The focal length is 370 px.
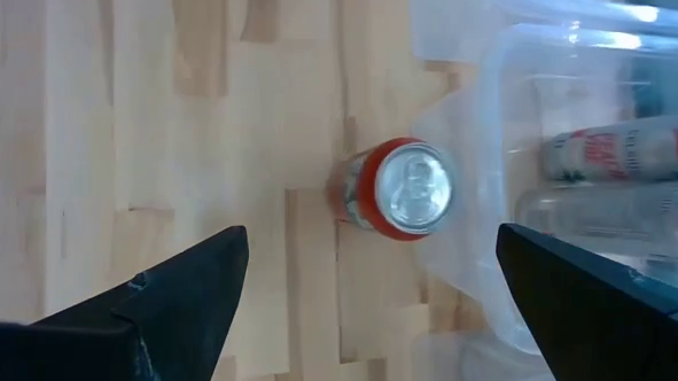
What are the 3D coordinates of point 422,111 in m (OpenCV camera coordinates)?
(0.081, -0.076, 0.357)

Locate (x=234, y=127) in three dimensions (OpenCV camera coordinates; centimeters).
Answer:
(-8.8, -5.3, 31.4)

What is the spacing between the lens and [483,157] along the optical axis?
0.681 ft

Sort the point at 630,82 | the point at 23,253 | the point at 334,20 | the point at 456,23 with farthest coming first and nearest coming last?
the point at 630,82 > the point at 456,23 > the point at 334,20 > the point at 23,253

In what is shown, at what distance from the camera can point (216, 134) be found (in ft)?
1.018

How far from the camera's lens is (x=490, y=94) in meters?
0.211

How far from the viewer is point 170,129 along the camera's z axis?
30.2 cm

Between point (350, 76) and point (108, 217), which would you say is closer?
point (108, 217)

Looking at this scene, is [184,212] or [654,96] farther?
[654,96]

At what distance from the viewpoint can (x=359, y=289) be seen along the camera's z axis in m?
0.337

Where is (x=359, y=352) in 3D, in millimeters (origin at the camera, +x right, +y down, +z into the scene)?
(19, 145, 335)

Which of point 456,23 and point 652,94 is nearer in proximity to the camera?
point 456,23

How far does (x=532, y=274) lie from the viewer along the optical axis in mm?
91

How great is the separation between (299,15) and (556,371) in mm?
327

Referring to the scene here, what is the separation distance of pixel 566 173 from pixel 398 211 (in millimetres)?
233

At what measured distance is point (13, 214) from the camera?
27.4cm

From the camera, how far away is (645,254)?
0.257 m

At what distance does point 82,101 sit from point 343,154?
211 mm

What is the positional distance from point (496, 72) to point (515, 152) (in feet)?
0.629

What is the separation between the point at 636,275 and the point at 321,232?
270mm

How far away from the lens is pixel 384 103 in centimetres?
34.7

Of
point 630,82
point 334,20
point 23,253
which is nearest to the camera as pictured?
point 23,253

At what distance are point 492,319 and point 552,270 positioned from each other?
0.140 meters
